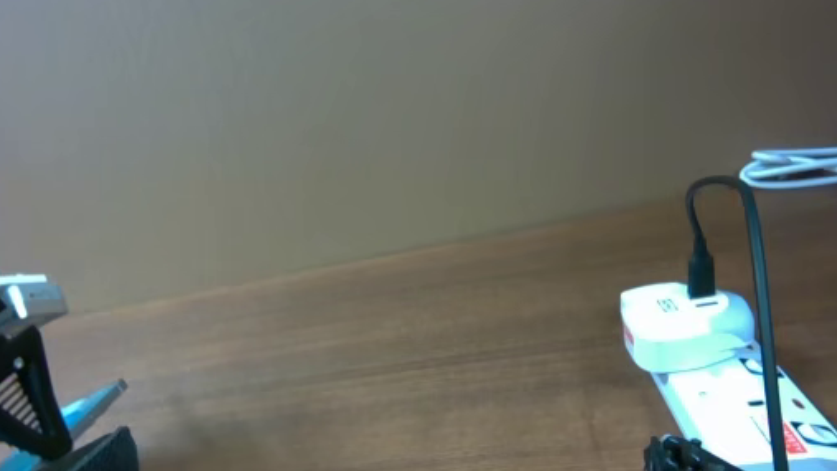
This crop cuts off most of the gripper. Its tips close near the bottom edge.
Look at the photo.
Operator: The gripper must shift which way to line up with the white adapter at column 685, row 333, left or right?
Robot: Right.
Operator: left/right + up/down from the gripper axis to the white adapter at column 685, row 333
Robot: Right: 0.168 meters, down: 0.095 meters.
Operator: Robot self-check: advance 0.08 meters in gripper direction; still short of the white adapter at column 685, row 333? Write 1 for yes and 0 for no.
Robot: 1
